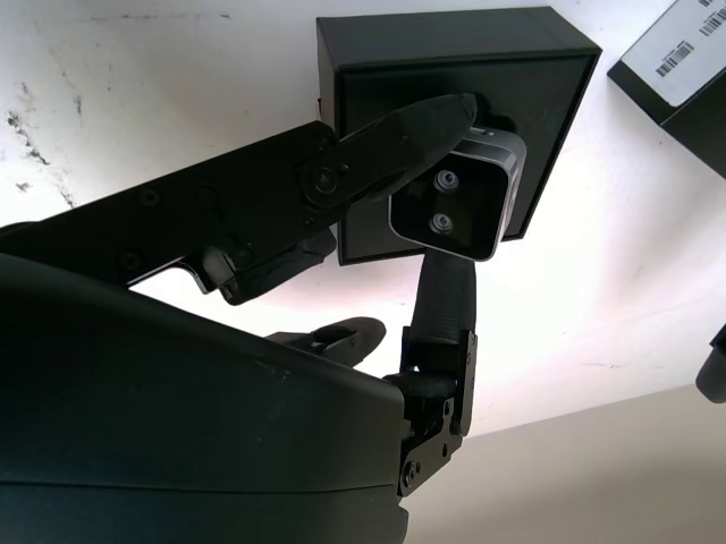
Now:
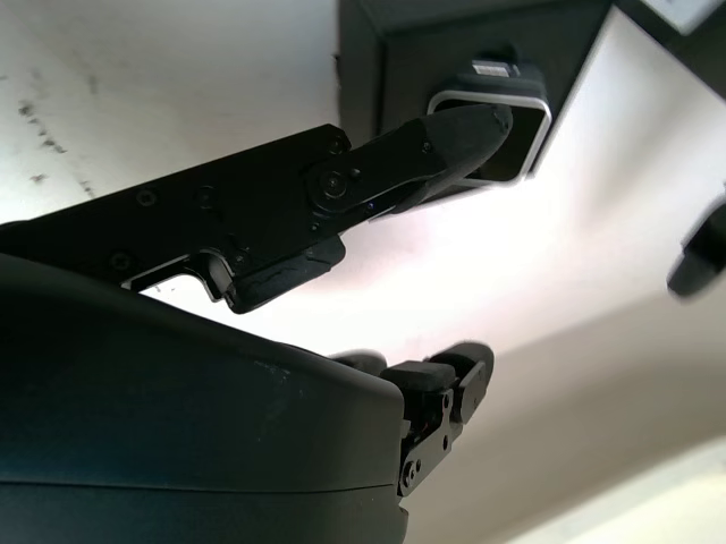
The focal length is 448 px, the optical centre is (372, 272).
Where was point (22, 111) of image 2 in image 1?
[10, 121]
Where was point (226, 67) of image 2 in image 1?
[208, 99]
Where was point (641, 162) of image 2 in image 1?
[660, 241]
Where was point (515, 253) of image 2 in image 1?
[522, 322]
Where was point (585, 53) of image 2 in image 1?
[568, 114]
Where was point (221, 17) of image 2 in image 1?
[203, 51]
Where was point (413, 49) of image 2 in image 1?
[374, 91]
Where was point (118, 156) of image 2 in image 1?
[101, 174]
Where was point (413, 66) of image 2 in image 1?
[375, 108]
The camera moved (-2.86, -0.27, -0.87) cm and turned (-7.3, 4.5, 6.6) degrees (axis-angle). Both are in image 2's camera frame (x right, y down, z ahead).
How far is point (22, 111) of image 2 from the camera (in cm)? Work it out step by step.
In image 1: (10, 121)
Lens distortion: small
With the camera's turn undone = (10, 121) rotated by (7.3, -4.5, -6.6) degrees = (-94, 91)
Parallax in x = -94 − 22 = -116 px
Pixels from centre = -94 − 372 = -466 px
Depth = (focal length × move right − pixels from centre × move ahead) / parallax = (448 × (-2.86) − (-466) × (-0.87)) / (-116) = (-1281.28 − 405.42) / (-116) = -1686.7 / (-116) = 14.5 cm
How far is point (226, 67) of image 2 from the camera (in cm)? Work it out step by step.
In image 1: (208, 99)
Lens distortion: small
With the camera's turn undone = (208, 99) rotated by (7.3, -4.5, -6.6) degrees = (131, 47)
Parallax in x = 131 − 226 = -95 px
Pixels from centre = 131 − 372 = -241 px
Depth = (focal length × move right − pixels from centre × move ahead) / parallax = (448 × (-2.86) − (-241) × (-0.87)) / (-95) = (-1281.28 − 209.67) / (-95) = -1490.95 / (-95) = 15.7 cm
